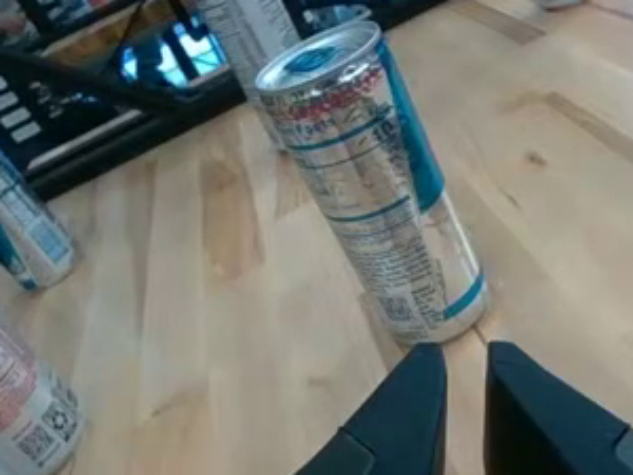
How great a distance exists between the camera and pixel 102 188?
2.233 feet

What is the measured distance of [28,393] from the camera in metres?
0.326

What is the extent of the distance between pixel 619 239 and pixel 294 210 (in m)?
0.235

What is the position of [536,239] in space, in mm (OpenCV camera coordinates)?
(101, 1, 305)

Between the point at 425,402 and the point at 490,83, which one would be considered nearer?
the point at 425,402

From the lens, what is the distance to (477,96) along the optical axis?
1.476ft

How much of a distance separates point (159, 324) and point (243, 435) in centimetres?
13.4

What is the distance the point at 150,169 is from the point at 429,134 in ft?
1.017

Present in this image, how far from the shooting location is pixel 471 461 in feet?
0.746

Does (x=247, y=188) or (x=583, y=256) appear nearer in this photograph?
(x=583, y=256)

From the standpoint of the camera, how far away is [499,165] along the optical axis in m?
0.367

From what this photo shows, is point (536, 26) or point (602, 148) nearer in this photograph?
point (602, 148)

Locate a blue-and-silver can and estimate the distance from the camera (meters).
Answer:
(372, 184), 0.264 meters

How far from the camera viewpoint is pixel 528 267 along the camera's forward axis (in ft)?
0.955

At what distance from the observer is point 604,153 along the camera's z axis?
0.336 m

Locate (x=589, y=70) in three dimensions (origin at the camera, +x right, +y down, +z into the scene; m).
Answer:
(0.170, -0.104, 0.413)

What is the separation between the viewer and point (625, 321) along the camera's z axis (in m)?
0.246

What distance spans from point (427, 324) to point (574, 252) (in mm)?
72
